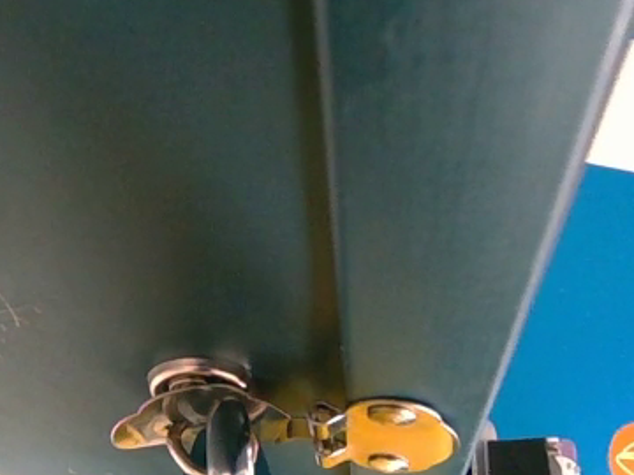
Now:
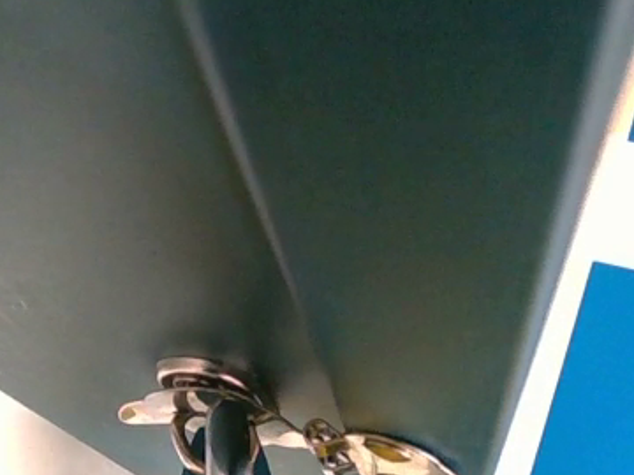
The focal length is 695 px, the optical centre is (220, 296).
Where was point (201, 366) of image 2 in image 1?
moved
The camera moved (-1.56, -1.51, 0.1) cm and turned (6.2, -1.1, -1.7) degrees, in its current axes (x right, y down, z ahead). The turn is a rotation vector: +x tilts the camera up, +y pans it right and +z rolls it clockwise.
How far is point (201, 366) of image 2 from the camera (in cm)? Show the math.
In image 1: it moved, so can't triangulate
Depth ≈ 8.0 cm
